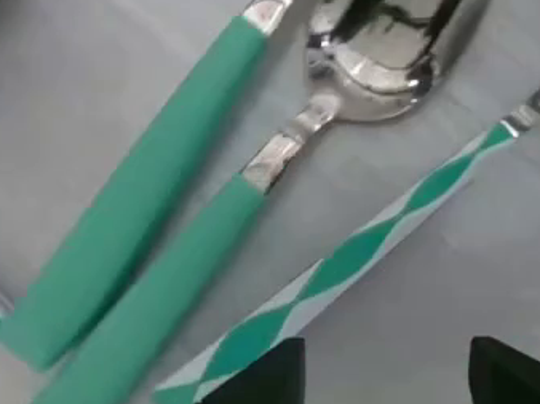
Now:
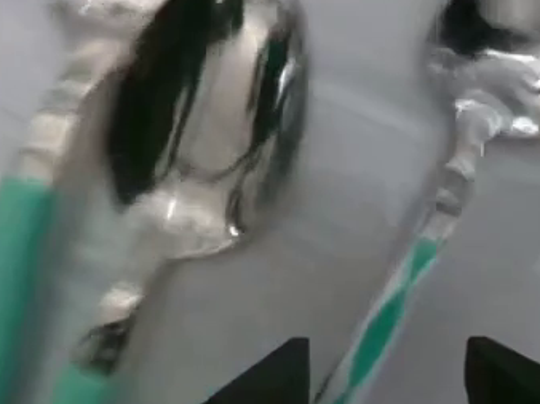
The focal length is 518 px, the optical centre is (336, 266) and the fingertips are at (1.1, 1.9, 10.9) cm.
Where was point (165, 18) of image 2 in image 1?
out of view
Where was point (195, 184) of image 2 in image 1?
[384, 50]
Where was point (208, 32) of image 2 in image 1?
out of view
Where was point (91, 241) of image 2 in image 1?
[277, 90]
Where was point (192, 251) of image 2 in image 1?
[355, 113]
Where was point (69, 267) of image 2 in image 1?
[254, 105]
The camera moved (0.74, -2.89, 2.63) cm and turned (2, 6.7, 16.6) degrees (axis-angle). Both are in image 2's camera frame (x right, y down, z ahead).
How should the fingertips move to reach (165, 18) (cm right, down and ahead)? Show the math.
Same point in image 1: out of view, so can't triangulate
Depth: about 10.0 cm
Right of the camera = (x - centre x) * depth / focal length = (165 - 336) * 10.0 / 518 = -3.3 cm
Down from the camera = (y - centre y) * depth / focal length = (18 - 266) * 10.0 / 518 = -4.8 cm
Offset = (right, down, depth) - fingertips = (-3.3, -4.8, 10.0) - (1.1, 1.9, 10.9) = (-4.4, -6.7, -0.9) cm
If I closed now, would that point be between the fingertips? no
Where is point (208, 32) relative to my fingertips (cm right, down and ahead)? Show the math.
Same point in image 1: out of view, so can't triangulate
Depth: about 10.1 cm
Right of the camera = (x - centre x) * depth / focal length = (208 - 336) * 10.1 / 518 = -2.5 cm
Down from the camera = (y - centre y) * depth / focal length = (32 - 266) * 10.1 / 518 = -4.6 cm
Offset = (right, down, depth) - fingertips = (-2.5, -4.6, 10.1) - (1.1, 1.9, 10.9) = (-3.6, -6.5, -0.8) cm
If I closed now, would that point be between the fingertips? no
